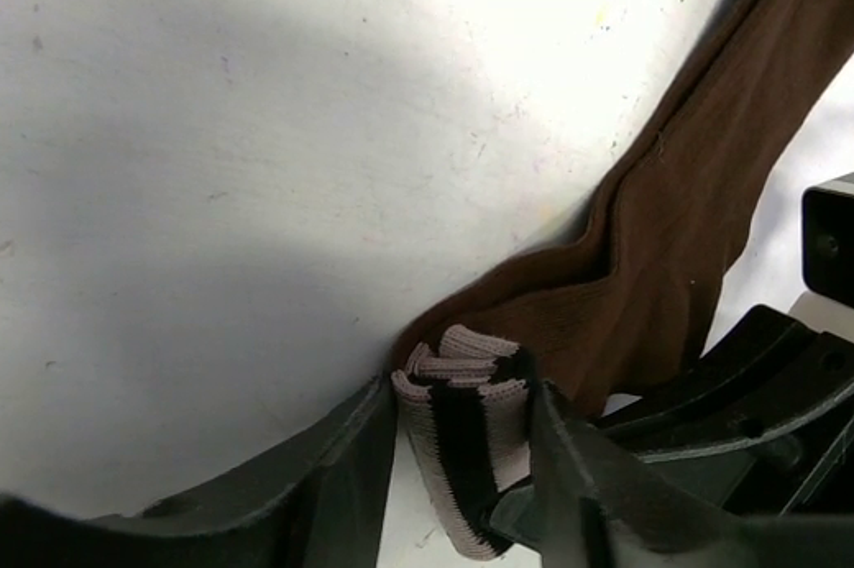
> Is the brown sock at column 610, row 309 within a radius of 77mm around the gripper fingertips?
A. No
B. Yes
B
